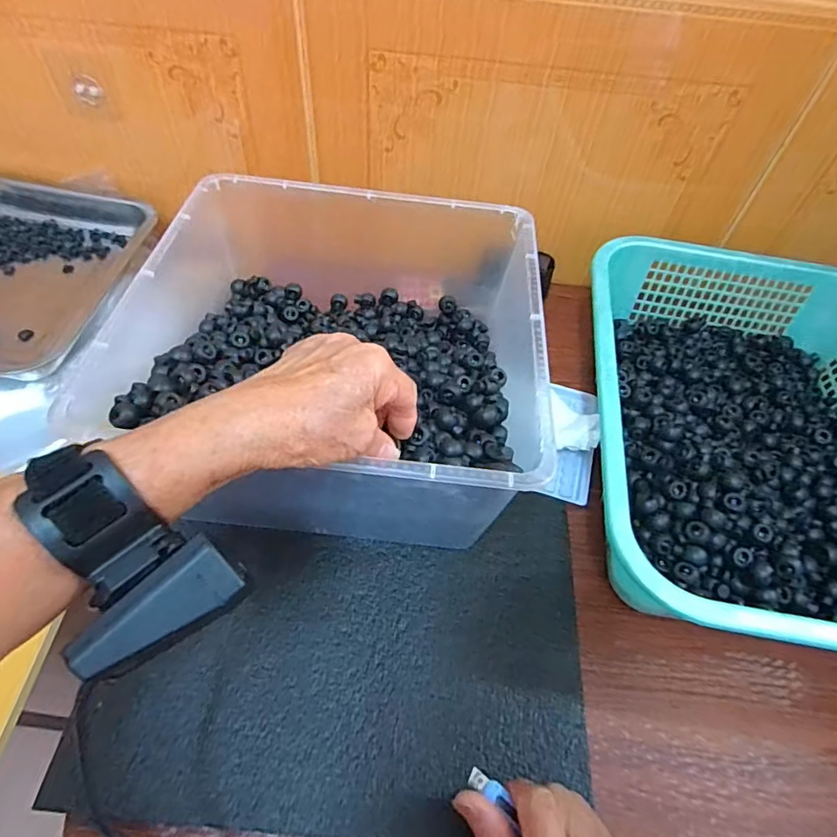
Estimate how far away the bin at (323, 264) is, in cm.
45.8
